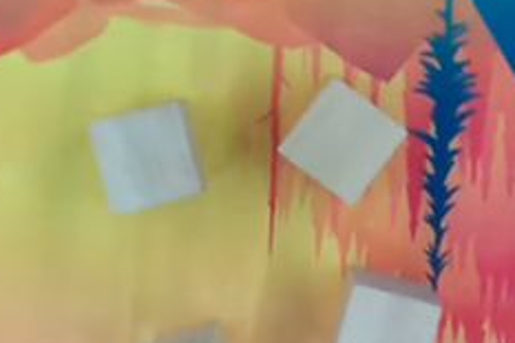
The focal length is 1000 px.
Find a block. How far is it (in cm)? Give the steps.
Position in the image: (343, 140)
Opposite edges: (306, 114), (380, 169)
Size in the image = √((380 − 306)² + (169 − 114)²) = 92 px
True size ≈ 3.0 cm
Distance from the camera = focal length × true size / size in the image = 1000 × 3.0 / 92 = 32.6 cm
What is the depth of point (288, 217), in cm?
34.8
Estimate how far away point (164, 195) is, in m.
0.317
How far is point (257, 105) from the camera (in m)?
0.344
